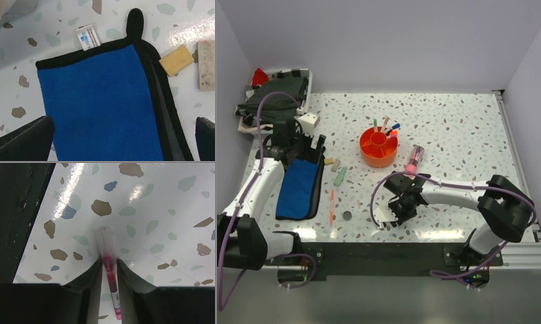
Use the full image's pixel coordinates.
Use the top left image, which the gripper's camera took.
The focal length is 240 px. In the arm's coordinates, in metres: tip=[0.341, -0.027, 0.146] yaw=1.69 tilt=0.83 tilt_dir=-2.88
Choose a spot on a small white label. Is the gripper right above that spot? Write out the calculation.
Small white label: at (85, 37)
Where the gripper would land: (145, 100)
Gap right in the picture ≈ -0.069 m
Gap up in the picture ≈ 0.071 m
Picture right, in the arm's axes = (cos(yaw), sin(yaw)) = (cos(1.69), sin(1.69)) = (-0.119, 0.993)
Picture up, in the arm's axes = (-sin(yaw), cos(yaw)) = (-0.993, -0.119)
Move = gap right × picture right + gap up × picture up = -0.069 × (-0.119, 0.993) + 0.071 × (-0.993, -0.119) = (-0.062, -0.077) m
New position = tip + move = (0.341, -0.027) + (-0.062, -0.077) = (0.279, -0.104) m
Length of the move = √((-0.062)² + (-0.077)²) = 0.099 m
Lined up (within 0.02 m)? 0.099 ≥ 0.02, so no
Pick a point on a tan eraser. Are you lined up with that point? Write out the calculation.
Tan eraser: at (177, 60)
Where the gripper would land: (145, 100)
Gap right in the picture ≈ 0.034 m
Gap up in the picture ≈ 0.043 m
Picture right, in the arm's axes = (cos(yaw), sin(yaw)) = (cos(1.69), sin(1.69)) = (-0.119, 0.993)
Picture up, in the arm's axes = (-sin(yaw), cos(yaw)) = (-0.993, -0.119)
Move = gap right × picture right + gap up × picture up = 0.034 × (-0.119, 0.993) + 0.043 × (-0.993, -0.119) = (-0.047, 0.029) m
New position = tip + move = (0.341, -0.027) + (-0.047, 0.029) = (0.294, 0.002) m
Length of the move = √((-0.047)² + 0.029²) = 0.055 m
Lined up (within 0.02 m)? 0.055 ≥ 0.02, so no
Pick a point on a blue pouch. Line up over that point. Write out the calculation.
Blue pouch: at (98, 128)
Where the gripper would land: (145, 100)
Gap right in the picture ≈ -0.055 m
Gap up in the picture ≈ -0.035 m
Picture right, in the arm's axes = (cos(yaw), sin(yaw)) = (cos(1.69), sin(1.69)) = (-0.119, 0.993)
Picture up, in the arm's axes = (-sin(yaw), cos(yaw)) = (-0.993, -0.119)
Move = gap right × picture right + gap up × picture up = -0.055 × (-0.119, 0.993) + (-0.035) × (-0.993, -0.119) = (0.041, -0.050) m
New position = tip + move = (0.341, -0.027) + (0.041, -0.050) = (0.382, -0.077) m
Length of the move = √(0.041² + (-0.050)²) = 0.065 m
Lined up to begin with (within 0.02 m)? 0.065 ≥ 0.02, so no
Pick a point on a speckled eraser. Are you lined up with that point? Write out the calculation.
Speckled eraser: at (207, 64)
Where the gripper would land: (145, 100)
Gap right in the picture ≈ 0.067 m
Gap up in the picture ≈ 0.039 m
Picture right, in the arm's axes = (cos(yaw), sin(yaw)) = (cos(1.69), sin(1.69)) = (-0.119, 0.993)
Picture up, in the arm's axes = (-sin(yaw), cos(yaw)) = (-0.993, -0.119)
Move = gap right × picture right + gap up × picture up = 0.067 × (-0.119, 0.993) + 0.039 × (-0.993, -0.119) = (-0.047, 0.062) m
New position = tip + move = (0.341, -0.027) + (-0.047, 0.062) = (0.294, 0.035) m
Length of the move = √((-0.047)² + 0.062²) = 0.078 m
Lined up (within 0.02 m)? 0.078 ≥ 0.02, so no
